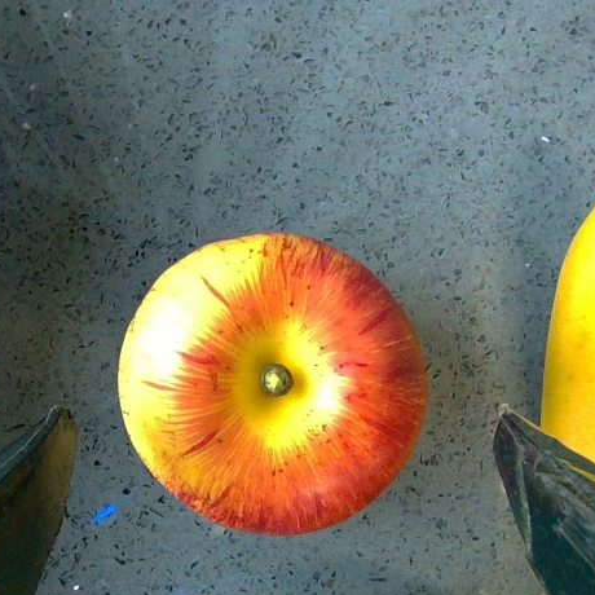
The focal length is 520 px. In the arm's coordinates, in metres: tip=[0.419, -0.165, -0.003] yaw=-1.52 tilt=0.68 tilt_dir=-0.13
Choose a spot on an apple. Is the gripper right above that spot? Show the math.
Apple: pixel (273, 375)
Going straight down, the gripper lands at: (269, 422)
Offset right in the picture ≈ 0.000 m
Offset up in the picture ≈ 0.009 m
Picture right, in the arm's axes = (cos(yaw), sin(yaw)) = (cos(-1.52), sin(-1.52)) = (0.051, -0.999)
Picture up, in the arm's axes = (-sin(yaw), cos(yaw)) = (0.999, 0.051)
Move = offset right × picture right + offset up × picture up = 0.000 × (0.051, -0.999) + 0.009 × (0.999, 0.051) = (0.009, 0.000) m
New position = tip + move = (0.419, -0.165) + (0.009, 0.000) = (0.428, -0.165) m
Length of the move = √(0.009² + 0.000²) = 0.009 m
Lined up (within 0.02 m)? 0.009 < 0.02, so yes
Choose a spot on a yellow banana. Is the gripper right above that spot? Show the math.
Yellow banana: pixel (594, 395)
Going straight down, the gripper lands at: (269, 422)
Offset right in the picture ≈ 0.105 m
Offset up in the picture ≈ 0.008 m
Picture right, in the arm's axes = (cos(yaw), sin(yaw)) = (cos(-1.52), sin(-1.52)) = (0.051, -0.999)
Picture up, in the arm's axes = (-sin(yaw), cos(yaw)) = (0.999, 0.051)
Move = offset right × picture right + offset up × picture up = 0.105 × (0.051, -0.999) + 0.008 × (0.999, 0.051) = (0.013, -0.104) m
New position = tip + move = (0.419, -0.165) + (0.013, -0.104) = (0.432, -0.269) m
Length of the move = √(0.013² + (-0.104)²) = 0.105 m
Lined up (within 0.02 m)? 0.105 ≥ 0.02, so no
